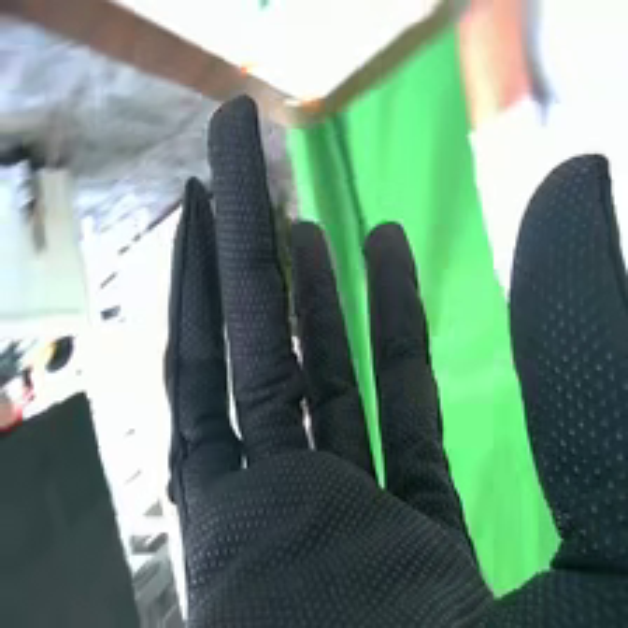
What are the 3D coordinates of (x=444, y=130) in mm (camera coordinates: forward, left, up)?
(1137, -459, 368)

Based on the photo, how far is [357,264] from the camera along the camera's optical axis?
133.3cm

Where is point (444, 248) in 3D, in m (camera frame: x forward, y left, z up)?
(1.167, -0.470, 0.132)

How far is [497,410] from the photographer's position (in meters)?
1.16

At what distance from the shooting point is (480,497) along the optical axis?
1220mm

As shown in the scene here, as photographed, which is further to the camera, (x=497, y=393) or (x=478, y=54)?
(x=497, y=393)

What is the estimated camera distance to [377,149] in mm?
1248

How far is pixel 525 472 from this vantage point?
45.01 inches

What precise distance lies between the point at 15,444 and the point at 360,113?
1.17m

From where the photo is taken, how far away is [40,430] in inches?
27.85

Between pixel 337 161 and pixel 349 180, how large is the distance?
0.226 ft

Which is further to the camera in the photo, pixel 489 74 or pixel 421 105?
pixel 421 105

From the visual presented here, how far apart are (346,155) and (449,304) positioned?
1.742 ft

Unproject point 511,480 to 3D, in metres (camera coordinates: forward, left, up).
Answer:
(1.168, -0.723, -0.354)

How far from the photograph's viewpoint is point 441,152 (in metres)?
1.14

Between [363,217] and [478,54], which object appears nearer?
[478,54]

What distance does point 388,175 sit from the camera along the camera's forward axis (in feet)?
4.05

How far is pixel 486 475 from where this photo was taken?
3.945 ft

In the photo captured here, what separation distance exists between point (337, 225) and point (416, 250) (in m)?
0.33

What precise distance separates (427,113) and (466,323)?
0.46m

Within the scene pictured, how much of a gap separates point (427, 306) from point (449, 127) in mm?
375
